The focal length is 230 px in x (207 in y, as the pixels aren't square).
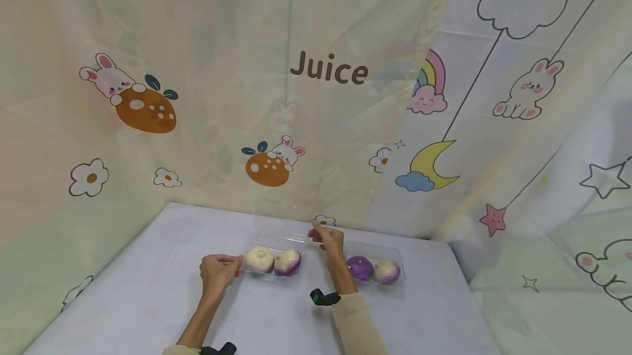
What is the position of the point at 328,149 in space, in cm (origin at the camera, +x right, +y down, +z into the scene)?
(3.8, -8.2, 61.4)

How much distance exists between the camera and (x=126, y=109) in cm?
55.5

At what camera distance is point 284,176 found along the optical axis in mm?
687

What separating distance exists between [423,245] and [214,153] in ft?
2.446

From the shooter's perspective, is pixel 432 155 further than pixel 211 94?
Yes

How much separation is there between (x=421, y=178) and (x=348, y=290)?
1.276 feet

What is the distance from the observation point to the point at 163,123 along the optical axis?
1.947 feet

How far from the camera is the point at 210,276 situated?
505 millimetres

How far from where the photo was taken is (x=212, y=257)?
0.552m

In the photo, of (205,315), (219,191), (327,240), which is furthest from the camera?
(219,191)

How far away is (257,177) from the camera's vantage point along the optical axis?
0.705 m

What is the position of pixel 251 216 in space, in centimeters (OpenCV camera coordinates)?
(-21.4, 14.9, 78.1)

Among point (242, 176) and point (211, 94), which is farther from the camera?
point (242, 176)

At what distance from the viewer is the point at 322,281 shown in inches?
25.07

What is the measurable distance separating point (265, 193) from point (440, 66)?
1.934 ft

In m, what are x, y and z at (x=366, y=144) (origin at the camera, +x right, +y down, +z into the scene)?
(0.137, -0.096, 0.604)

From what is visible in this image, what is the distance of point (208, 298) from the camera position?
0.458m

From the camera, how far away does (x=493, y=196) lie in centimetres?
66.9

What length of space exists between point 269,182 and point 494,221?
0.665 m

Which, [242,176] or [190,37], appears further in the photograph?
[242,176]

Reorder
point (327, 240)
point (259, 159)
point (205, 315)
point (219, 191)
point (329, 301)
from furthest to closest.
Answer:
point (219, 191) → point (259, 159) → point (327, 240) → point (329, 301) → point (205, 315)

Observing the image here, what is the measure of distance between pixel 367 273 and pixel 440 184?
350 mm

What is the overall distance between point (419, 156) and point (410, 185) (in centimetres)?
10.8
